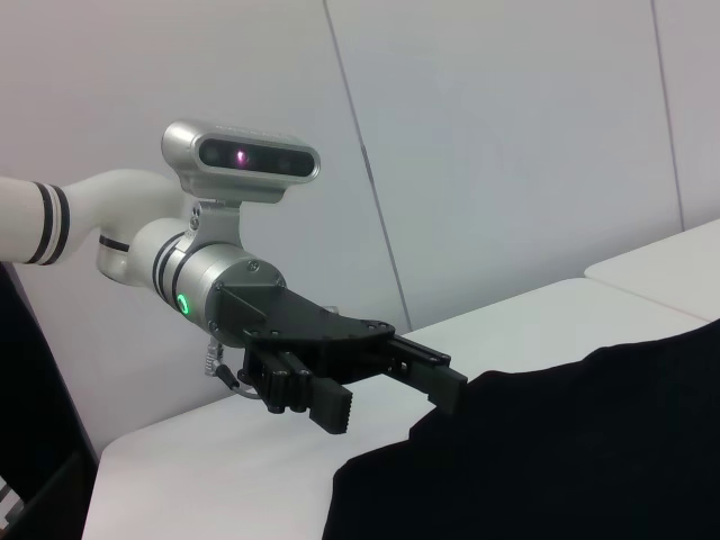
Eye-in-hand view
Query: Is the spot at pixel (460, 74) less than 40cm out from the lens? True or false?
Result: False
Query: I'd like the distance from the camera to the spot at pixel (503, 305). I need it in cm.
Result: 81.8cm
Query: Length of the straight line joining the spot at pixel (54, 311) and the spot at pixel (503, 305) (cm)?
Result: 51.7cm
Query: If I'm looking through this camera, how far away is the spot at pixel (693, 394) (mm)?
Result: 528mm
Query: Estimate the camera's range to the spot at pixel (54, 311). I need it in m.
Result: 0.774m
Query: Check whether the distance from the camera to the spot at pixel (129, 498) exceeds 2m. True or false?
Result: False
